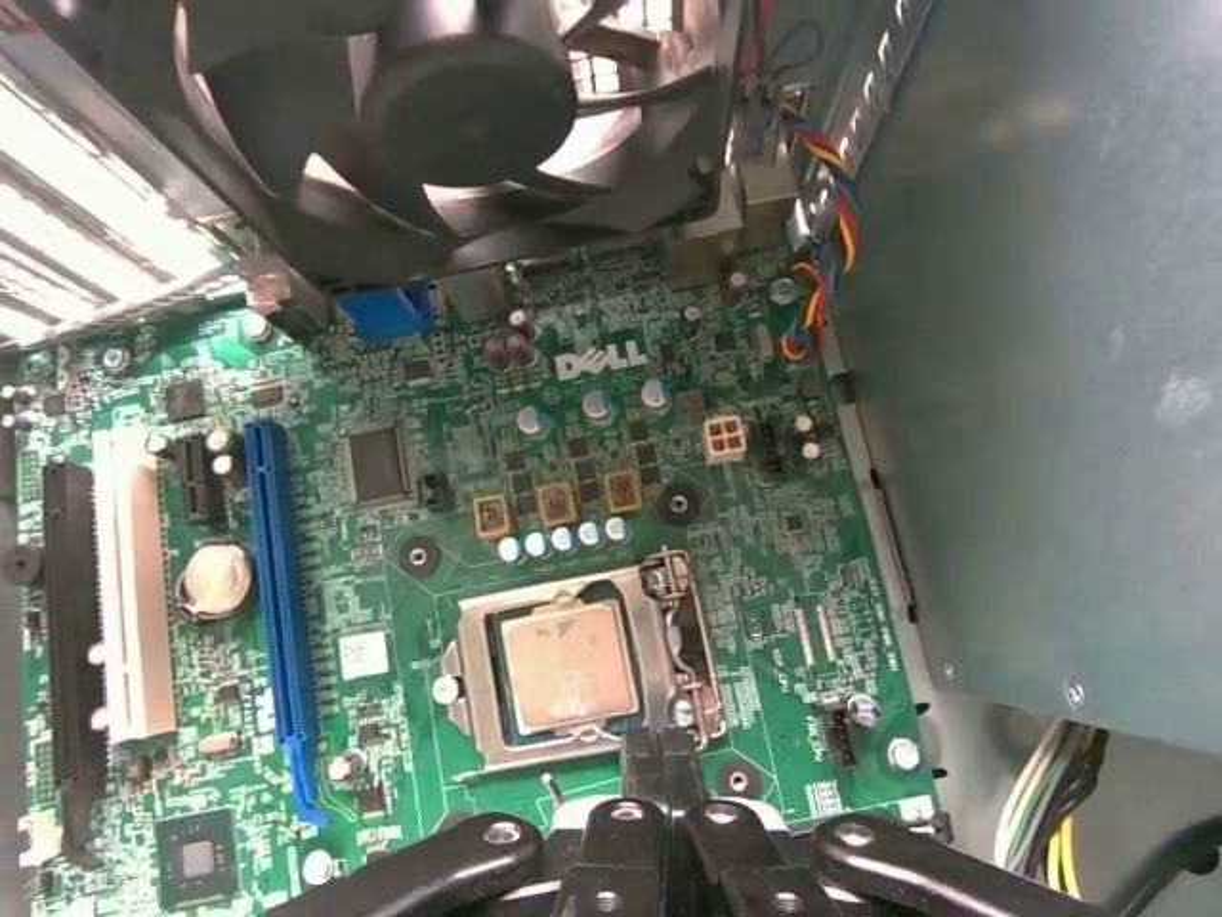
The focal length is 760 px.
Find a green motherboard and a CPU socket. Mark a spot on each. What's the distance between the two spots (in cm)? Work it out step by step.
Green motherboard: at (426, 478), depth: about 20.9 cm
CPU socket: at (562, 663), depth: about 20.0 cm
Difference across the image: about 6.2 cm
Depth difference = 20.9 - 20.0 = 0.9 cm
Straight-line distance = sqrt(difference across the image^2 + depth difference^2) = sqrt(6.2^2 + 0.9^2) = 6.3 cm
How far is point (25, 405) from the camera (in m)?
0.230
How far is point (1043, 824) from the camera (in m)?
0.176
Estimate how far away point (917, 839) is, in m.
0.105
